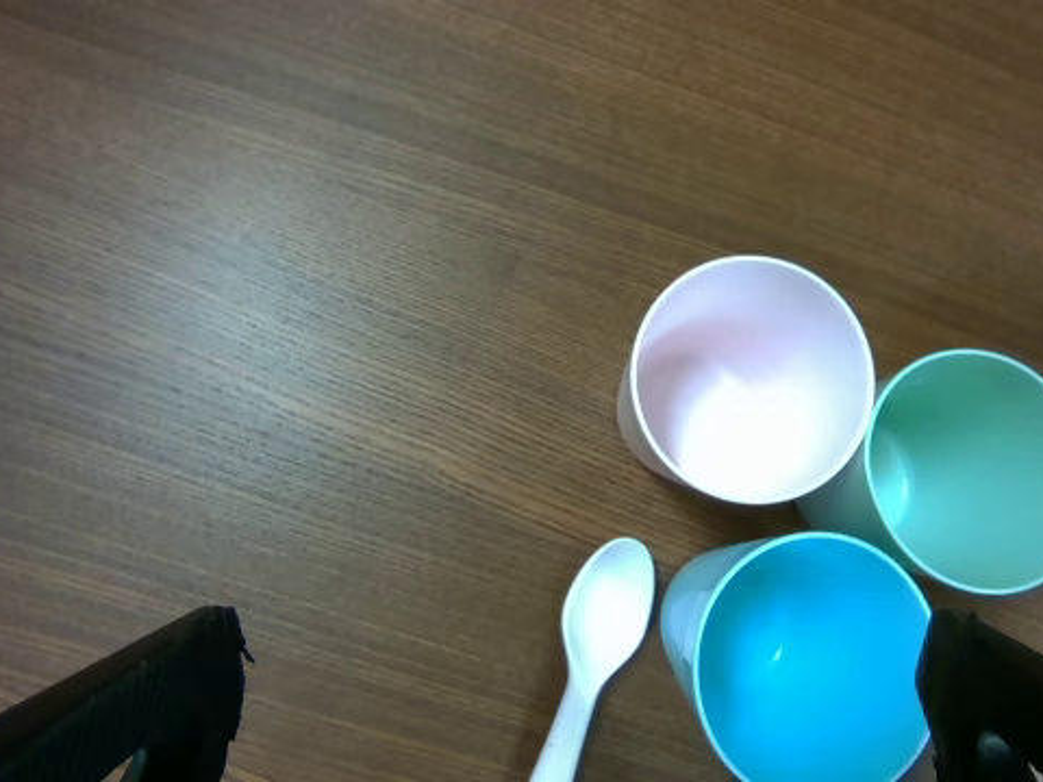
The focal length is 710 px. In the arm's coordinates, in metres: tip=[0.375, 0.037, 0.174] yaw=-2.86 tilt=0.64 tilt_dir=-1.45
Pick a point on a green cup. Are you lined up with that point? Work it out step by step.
Green cup: at (959, 489)
Going straight down, the gripper lands at: (527, 562)
Gap right in the picture ≈ 0.163 m
Gap up in the picture ≈ 0.028 m
Picture right, in the arm's axes = (cos(yaw), sin(yaw)) = (cos(-2.86), sin(-2.86)) = (-0.961, -0.278)
Picture up, in the arm's axes = (-sin(yaw), cos(yaw)) = (0.278, -0.961)
Move = gap right · picture right + gap up · picture up = 0.163 · (-0.961, -0.278) + 0.028 · (0.278, -0.961) = (-0.149, -0.072) m
Goal = tip + move = (0.375, 0.037) + (-0.149, -0.072) = (0.226, -0.035) m
Length of the move = √((-0.149)² + (-0.072)²) = 0.165 m
Lined up (within 0.02 m)? 0.165 ≥ 0.02, so no
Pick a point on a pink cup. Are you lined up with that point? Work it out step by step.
Pink cup: at (746, 389)
Going straight down, the gripper lands at: (527, 562)
Gap right in the picture ≈ 0.088 m
Gap up in the picture ≈ 0.069 m
Picture right, in the arm's axes = (cos(yaw), sin(yaw)) = (cos(-2.86), sin(-2.86)) = (-0.961, -0.278)
Picture up, in the arm's axes = (-sin(yaw), cos(yaw)) = (0.278, -0.961)
Move = gap right · picture right + gap up · picture up = 0.088 · (-0.961, -0.278) + 0.069 · (0.278, -0.961) = (-0.065, -0.091) m
Goal = tip + move = (0.375, 0.037) + (-0.065, -0.091) = (0.310, -0.054) m
Length of the move = √((-0.065)² + (-0.091)²) = 0.112 m
Lined up (within 0.02 m)? 0.112 ≥ 0.02, so no
